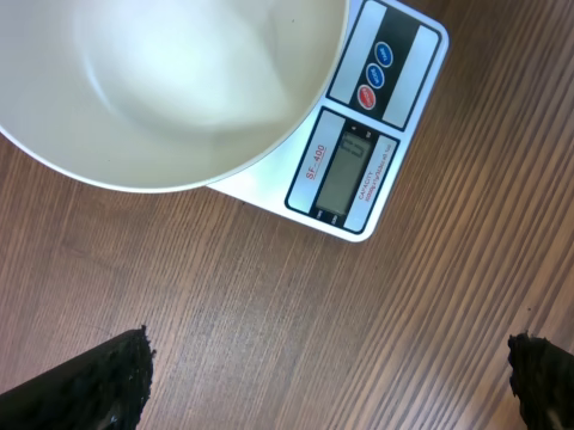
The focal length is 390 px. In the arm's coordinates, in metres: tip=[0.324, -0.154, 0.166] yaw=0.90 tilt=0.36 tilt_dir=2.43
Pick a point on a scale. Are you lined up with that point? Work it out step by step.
Scale: pixel (322, 180)
Where the gripper would land: (335, 240)
Error right in the image: about -0.009 m
Error up in the image: about 0.042 m
Image right, in the arm's axes = (cos(yaw), sin(yaw)) = (cos(0.90), sin(0.90)) = (0.622, 0.783)
Image up, in the arm's axes = (-sin(yaw), cos(yaw)) = (-0.783, 0.622)
Move = error right * image right + error up * image up = -0.009 * (0.622, 0.783) + 0.042 * (-0.783, 0.622) = (-0.038, 0.019) m
Goal = tip + move = (0.324, -0.154) + (-0.038, 0.019) = (0.286, -0.135) m
Distance to move = sqrt((-0.038)^2 + 0.019^2) = 0.042 m
Lined up (within 0.02 m)? 0.042 >= 0.02, so no
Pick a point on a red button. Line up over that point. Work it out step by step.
Red button: pixel (367, 99)
Where the gripper would land: (335, 240)
Error right in the image: about 0.019 m
Error up in the image: about 0.095 m
Image right, in the arm's axes = (cos(yaw), sin(yaw)) = (cos(0.90), sin(0.90)) = (0.622, 0.783)
Image up, in the arm's axes = (-sin(yaw), cos(yaw)) = (-0.783, 0.622)
Move = error right * image right + error up * image up = 0.019 * (0.622, 0.783) + 0.095 * (-0.783, 0.622) = (-0.063, 0.074) m
Goal = tip + move = (0.324, -0.154) + (-0.063, 0.074) = (0.261, -0.080) m
Distance to move = sqrt((-0.063)^2 + 0.074^2) = 0.097 m
Already lined up (within 0.02 m)? 0.097 >= 0.02, so no
